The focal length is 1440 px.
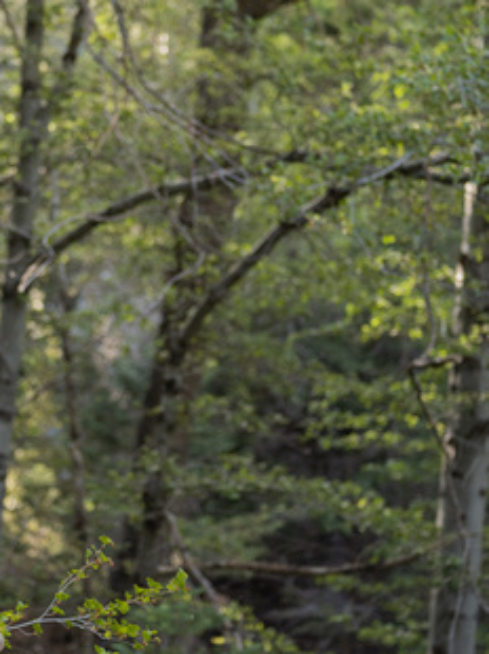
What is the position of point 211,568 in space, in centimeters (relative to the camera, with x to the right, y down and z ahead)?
(-25, 184, 1109)

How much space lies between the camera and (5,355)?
8.94 meters

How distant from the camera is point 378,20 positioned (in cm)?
1285

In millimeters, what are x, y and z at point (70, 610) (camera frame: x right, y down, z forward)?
(-1334, 2173, 11031)

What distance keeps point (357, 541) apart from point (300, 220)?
9.84 meters

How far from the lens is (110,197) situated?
32.8ft

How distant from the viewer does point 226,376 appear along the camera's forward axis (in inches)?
553

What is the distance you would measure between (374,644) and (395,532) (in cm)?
646

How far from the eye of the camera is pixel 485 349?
9813mm

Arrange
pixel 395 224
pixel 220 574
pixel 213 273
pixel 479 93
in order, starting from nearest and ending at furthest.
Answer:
1. pixel 479 93
2. pixel 395 224
3. pixel 213 273
4. pixel 220 574

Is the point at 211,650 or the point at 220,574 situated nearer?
the point at 211,650

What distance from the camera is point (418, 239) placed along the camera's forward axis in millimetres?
7256

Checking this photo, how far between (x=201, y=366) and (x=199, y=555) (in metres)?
2.09

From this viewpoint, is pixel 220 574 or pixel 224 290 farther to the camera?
pixel 220 574

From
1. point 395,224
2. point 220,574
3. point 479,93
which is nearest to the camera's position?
point 479,93

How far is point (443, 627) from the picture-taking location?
1025cm

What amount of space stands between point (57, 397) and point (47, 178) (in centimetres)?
608

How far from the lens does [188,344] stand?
9.93 m

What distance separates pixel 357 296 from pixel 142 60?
214 cm

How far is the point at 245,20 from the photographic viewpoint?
9.76 metres

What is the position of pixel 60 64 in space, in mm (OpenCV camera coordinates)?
(-1230, -1754, 9507)

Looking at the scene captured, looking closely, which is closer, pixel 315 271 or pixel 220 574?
pixel 315 271

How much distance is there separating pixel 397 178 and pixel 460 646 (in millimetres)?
3753
